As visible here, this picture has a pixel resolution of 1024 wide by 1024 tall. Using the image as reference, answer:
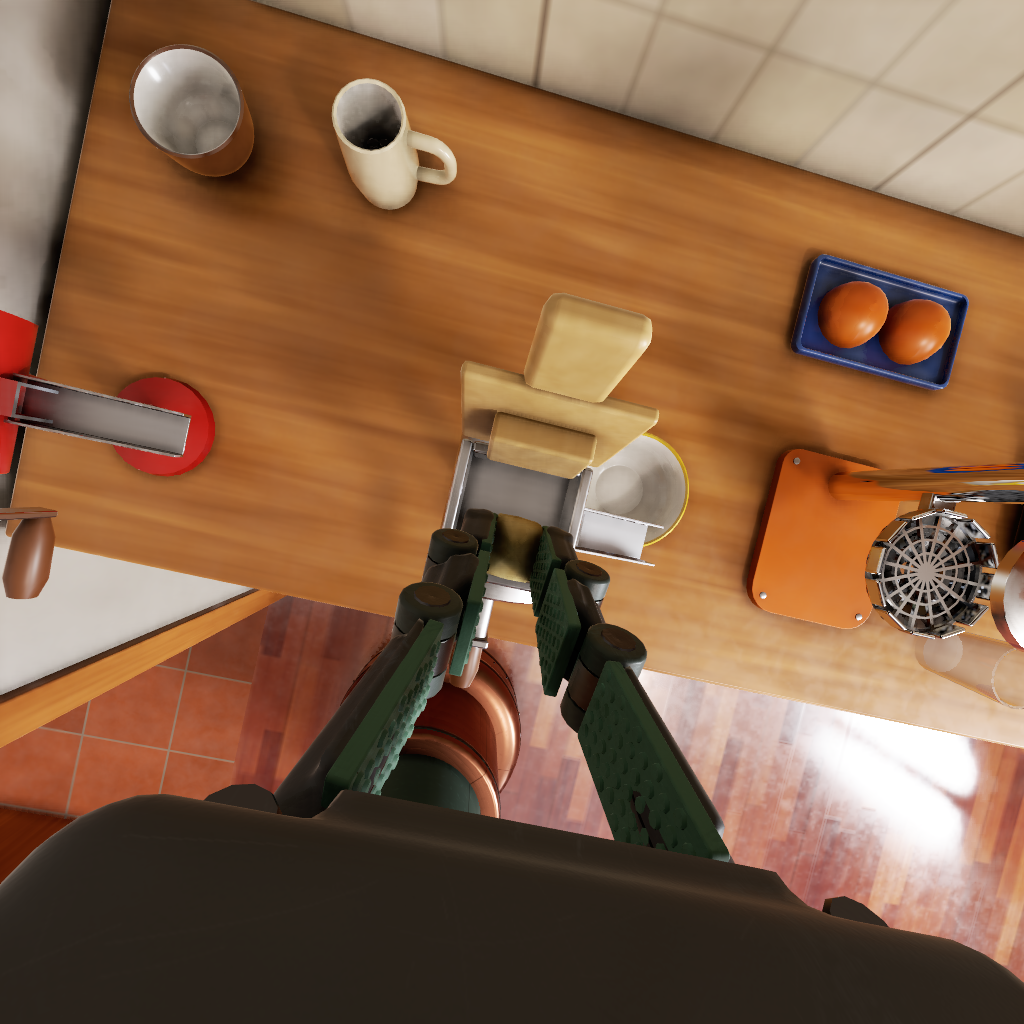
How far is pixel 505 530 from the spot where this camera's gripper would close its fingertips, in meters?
0.017

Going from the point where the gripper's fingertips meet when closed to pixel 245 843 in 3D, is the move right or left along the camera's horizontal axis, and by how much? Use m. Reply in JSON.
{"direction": "left", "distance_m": 0.022}

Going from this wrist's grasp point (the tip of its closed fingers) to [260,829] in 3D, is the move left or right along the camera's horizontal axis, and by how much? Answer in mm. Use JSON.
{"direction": "left", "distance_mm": 22}

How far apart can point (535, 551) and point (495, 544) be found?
0.055 feet

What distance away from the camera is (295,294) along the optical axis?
47.0 centimetres

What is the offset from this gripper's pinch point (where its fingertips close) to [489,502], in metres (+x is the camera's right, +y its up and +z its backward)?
(-0.013, 0.026, -0.080)

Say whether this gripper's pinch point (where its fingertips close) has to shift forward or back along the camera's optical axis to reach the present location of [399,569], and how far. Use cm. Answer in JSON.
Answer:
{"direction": "forward", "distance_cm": 32.2}

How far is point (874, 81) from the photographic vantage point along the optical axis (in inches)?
15.60

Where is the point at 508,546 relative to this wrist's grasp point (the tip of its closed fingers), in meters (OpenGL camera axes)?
(-0.002, 0.006, -0.011)

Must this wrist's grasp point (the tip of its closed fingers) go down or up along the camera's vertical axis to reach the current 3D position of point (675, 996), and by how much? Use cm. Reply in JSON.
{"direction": "down", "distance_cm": 1.6}

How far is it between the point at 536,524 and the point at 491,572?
0.089 ft

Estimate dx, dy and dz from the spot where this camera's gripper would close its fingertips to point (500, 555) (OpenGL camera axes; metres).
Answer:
(-0.005, 0.003, -0.011)

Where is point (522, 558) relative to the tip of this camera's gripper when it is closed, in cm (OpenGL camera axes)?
(0.4, 0.2, -1.2)

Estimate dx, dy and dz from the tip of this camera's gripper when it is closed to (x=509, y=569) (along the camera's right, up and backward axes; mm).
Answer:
(-1, -3, -12)

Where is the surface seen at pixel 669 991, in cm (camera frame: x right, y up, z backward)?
(1.2, -3.7, -3.4)

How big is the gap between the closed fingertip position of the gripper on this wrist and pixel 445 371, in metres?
0.367

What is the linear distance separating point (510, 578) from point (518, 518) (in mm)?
25

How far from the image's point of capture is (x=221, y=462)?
1.552 feet

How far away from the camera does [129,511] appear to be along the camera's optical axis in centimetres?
46.9

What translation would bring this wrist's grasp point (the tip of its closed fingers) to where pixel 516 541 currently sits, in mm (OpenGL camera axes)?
(1, 9, -11)
